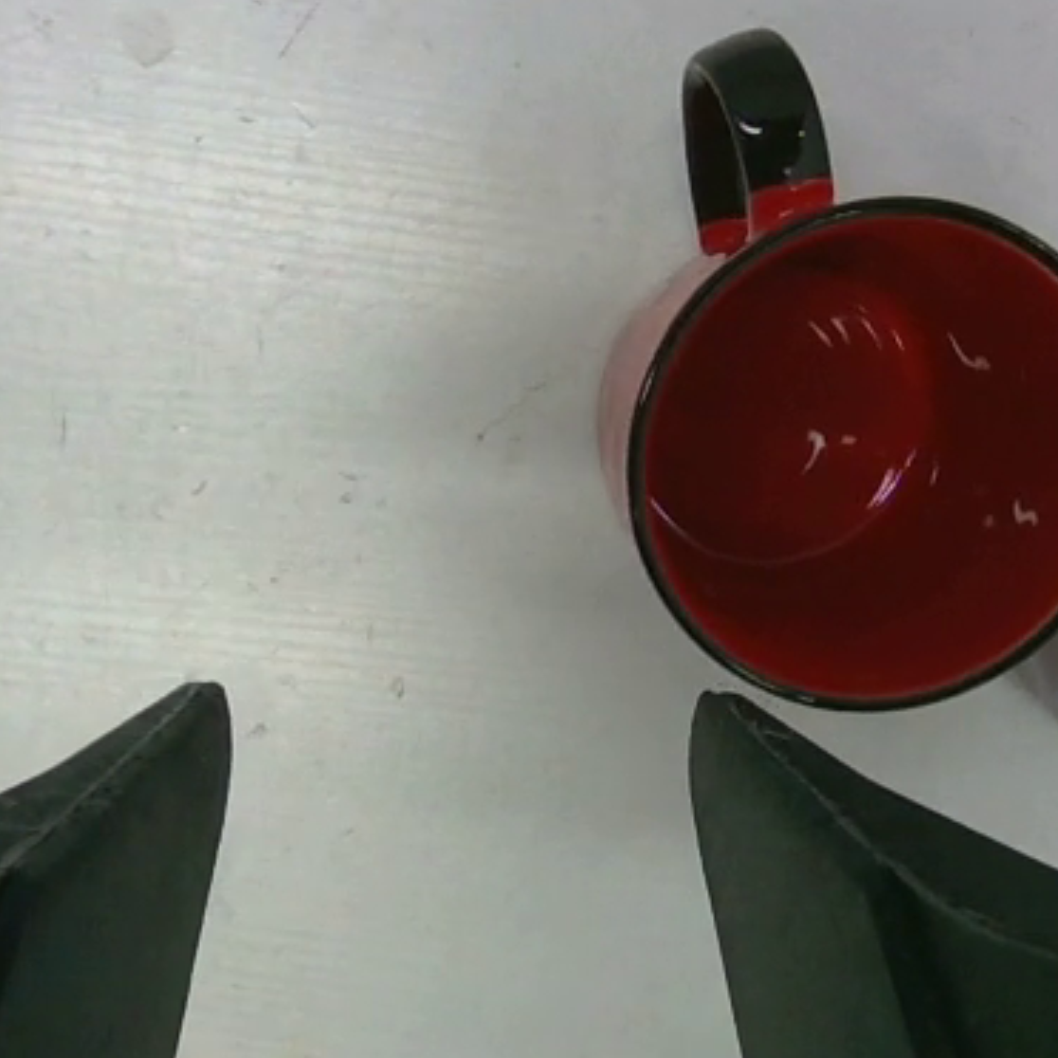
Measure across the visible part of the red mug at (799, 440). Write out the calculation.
Actual size ≈ 8.2 cm
Opposite edges: (669, 608), (979, 211)
Apparent size = √((979 − 669)² + (608 − 211)²) = 504 px
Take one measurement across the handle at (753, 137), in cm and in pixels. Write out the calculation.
Actual size ≈ 3.2 cm
Opposite edges: (737, 35), (769, 229)
Apparent size = √((769 − 737)² + (229 − 35)²) = 197 px
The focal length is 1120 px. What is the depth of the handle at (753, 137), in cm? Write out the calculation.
Depth = focal length × actual size / apparent size = 1120 × 3.2 / 197 = 18.2 cm
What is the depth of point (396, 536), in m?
0.28
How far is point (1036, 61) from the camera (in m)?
0.25
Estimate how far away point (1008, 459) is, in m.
0.22
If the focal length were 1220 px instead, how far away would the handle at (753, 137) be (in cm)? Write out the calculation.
Depth = focal length × actual size / apparent size = 1220 × 3.2 / 197 = 19.8 cm
